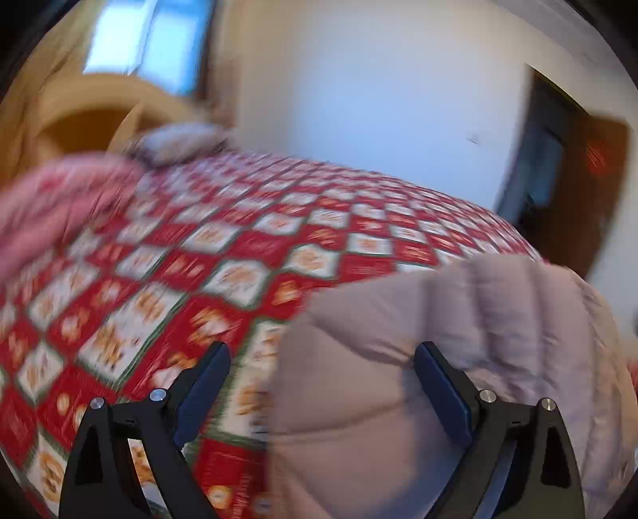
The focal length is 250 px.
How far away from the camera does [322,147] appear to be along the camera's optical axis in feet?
6.124

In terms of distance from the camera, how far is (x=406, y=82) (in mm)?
1438

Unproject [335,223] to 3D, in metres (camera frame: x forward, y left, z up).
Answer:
(0.549, -0.032, 0.117)

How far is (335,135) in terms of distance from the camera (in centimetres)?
179.8

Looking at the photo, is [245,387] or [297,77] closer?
[245,387]

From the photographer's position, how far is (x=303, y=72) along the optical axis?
146.9 centimetres

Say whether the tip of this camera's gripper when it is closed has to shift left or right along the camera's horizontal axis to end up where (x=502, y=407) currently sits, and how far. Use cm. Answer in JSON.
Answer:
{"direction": "right", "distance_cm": 6.0}

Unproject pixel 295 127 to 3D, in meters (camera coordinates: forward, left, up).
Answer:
(1.783, 0.220, 1.231)

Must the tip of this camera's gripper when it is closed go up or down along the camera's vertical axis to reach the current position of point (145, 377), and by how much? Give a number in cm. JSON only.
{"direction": "down", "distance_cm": 6.8}

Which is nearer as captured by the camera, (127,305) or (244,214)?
(127,305)

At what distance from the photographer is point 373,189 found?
2.860 ft

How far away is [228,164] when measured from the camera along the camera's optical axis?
94.2 cm

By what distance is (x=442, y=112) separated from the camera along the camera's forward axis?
1.530 meters

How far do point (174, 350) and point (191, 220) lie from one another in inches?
12.82

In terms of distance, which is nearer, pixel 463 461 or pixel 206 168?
pixel 463 461

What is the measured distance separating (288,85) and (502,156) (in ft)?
6.490

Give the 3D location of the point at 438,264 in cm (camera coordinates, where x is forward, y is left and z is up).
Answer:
(45.4, -23.5, 2.0)

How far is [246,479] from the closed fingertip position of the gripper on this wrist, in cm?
14.2

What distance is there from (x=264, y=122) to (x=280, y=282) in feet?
6.436

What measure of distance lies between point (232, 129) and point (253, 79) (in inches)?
20.47

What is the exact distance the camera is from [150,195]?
0.564 metres

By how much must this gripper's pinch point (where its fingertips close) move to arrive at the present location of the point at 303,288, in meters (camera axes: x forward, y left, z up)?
(0.223, 0.026, 0.016)

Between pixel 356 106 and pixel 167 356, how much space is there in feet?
6.781

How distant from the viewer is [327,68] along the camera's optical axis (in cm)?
144.3

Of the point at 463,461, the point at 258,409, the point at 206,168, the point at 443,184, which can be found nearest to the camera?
the point at 463,461

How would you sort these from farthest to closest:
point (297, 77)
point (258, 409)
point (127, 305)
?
1. point (297, 77)
2. point (127, 305)
3. point (258, 409)

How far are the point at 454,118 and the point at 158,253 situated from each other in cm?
223.4
